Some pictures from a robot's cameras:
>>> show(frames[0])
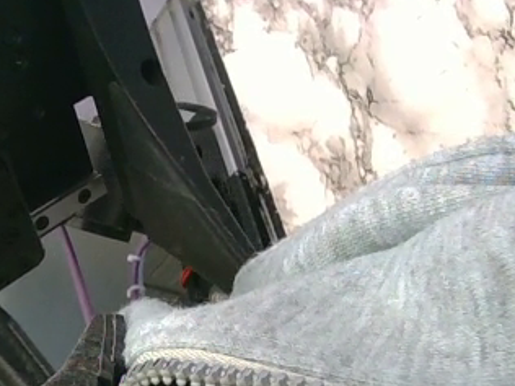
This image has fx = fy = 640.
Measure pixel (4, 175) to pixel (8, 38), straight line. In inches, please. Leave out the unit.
1.7

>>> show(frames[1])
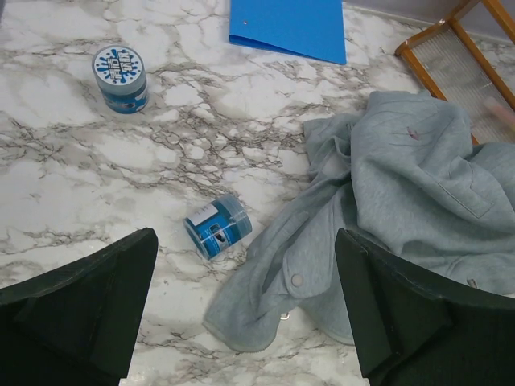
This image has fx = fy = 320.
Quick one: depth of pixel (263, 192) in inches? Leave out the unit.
19.3

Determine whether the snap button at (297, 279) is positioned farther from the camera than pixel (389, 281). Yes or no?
yes

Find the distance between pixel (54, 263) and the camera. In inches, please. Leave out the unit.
15.6

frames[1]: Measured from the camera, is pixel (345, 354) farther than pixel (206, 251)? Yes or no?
yes

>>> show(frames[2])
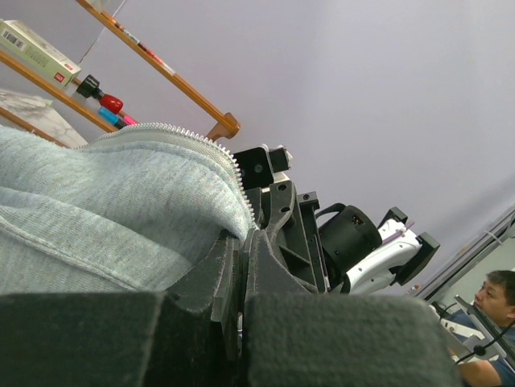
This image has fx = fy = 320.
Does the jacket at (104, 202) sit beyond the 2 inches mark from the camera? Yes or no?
yes

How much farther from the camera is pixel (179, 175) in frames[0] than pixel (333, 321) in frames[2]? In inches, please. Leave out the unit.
6.4

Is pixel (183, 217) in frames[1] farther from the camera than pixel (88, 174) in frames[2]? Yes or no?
yes

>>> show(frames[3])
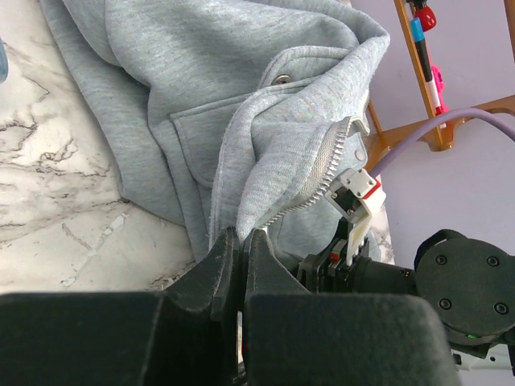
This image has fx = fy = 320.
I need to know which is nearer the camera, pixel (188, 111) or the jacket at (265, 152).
jacket at (265, 152)

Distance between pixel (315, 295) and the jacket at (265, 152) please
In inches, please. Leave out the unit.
4.7

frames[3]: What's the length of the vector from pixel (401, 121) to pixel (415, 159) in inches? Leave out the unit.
3.8

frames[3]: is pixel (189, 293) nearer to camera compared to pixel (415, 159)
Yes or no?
yes

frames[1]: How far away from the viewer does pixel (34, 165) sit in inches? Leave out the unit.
16.5

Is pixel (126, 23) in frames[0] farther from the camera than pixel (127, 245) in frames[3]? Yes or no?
no

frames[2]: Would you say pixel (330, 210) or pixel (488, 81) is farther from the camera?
pixel (488, 81)

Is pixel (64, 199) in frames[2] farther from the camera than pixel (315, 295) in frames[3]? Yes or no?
yes

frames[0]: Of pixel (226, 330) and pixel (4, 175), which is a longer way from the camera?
pixel (4, 175)

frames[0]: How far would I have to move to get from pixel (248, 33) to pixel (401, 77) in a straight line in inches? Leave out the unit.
7.7

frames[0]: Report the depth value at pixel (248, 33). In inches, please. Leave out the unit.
22.8

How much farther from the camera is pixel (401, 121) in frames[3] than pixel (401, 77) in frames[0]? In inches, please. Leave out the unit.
12.9

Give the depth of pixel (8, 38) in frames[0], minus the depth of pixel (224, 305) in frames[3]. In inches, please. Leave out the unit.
4.5

